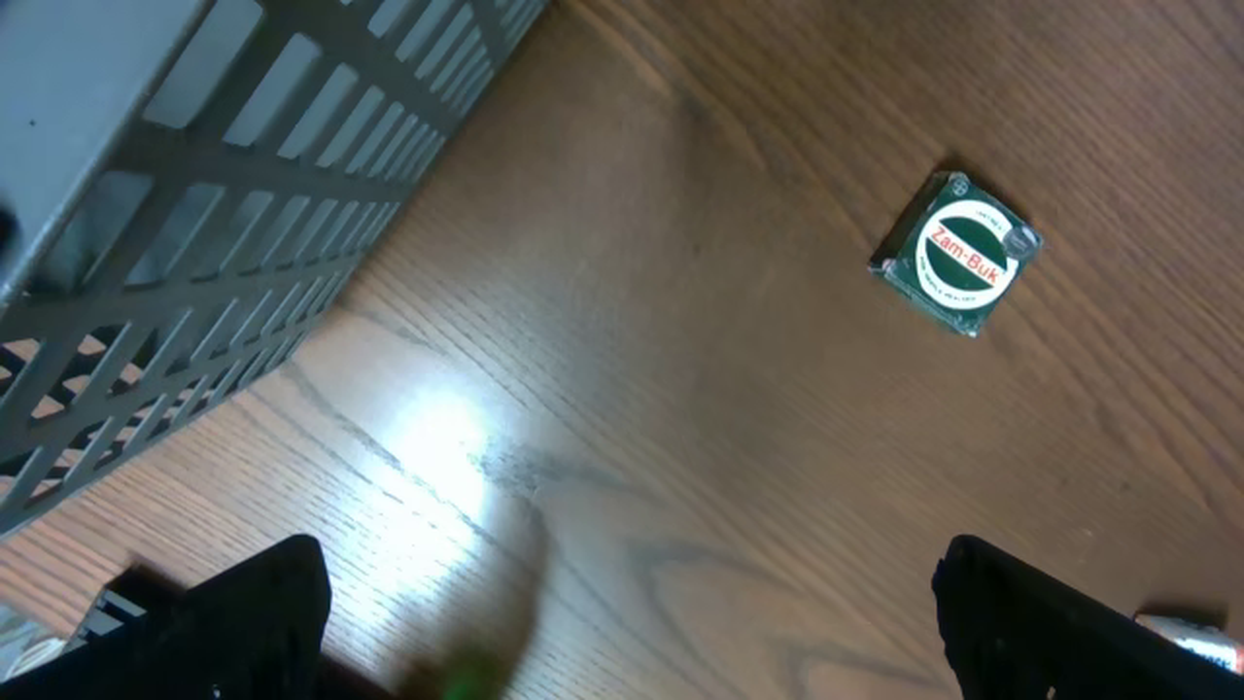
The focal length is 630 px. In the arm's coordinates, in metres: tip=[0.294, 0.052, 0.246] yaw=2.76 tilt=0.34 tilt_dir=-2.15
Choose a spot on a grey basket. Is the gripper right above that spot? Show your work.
Grey basket: pixel (187, 253)
Where the gripper would land: (593, 355)
Offset right in the picture: about -0.101 m
Offset up in the picture: about 0.049 m
Picture right, in the arm's axes = (cos(yaw), sin(yaw)) = (cos(2.76), sin(2.76)) = (-0.928, 0.372)
Picture up, in the arm's axes = (-sin(yaw), cos(yaw)) = (-0.372, -0.928)
Move = offset right * picture right + offset up * picture up = -0.101 * (-0.928, 0.372) + 0.049 * (-0.372, -0.928) = (0.076, -0.083) m
Goal = tip + move = (0.294, 0.052) + (0.076, -0.083) = (0.370, -0.031) m
Distance to move = sqrt(0.076^2 + (-0.083)^2) = 0.113 m
Lined up (within 0.02 m)? 0.113 >= 0.02, so no
